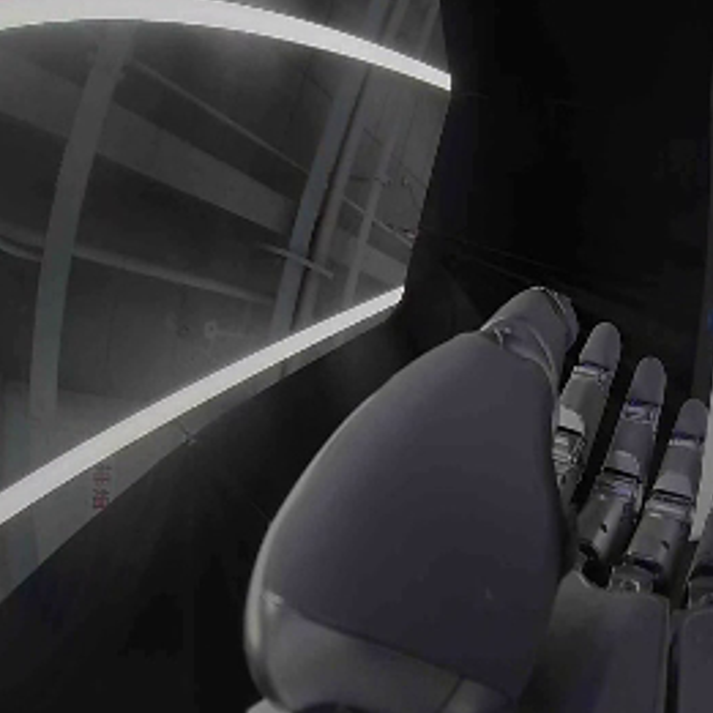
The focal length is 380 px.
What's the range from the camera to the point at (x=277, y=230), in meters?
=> About 2.58m from the camera.
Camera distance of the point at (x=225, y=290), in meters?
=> That's 2.55m.
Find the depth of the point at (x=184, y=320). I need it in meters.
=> Roughly 2.43m from the viewpoint.
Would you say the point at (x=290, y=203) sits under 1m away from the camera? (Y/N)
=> N
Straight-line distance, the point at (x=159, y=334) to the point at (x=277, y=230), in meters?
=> They're about 0.96m apart.
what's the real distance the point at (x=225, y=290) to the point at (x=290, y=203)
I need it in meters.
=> Looks like 0.65m.
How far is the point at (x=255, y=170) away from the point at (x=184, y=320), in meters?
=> Around 0.90m.
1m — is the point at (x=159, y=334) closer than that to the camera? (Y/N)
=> N
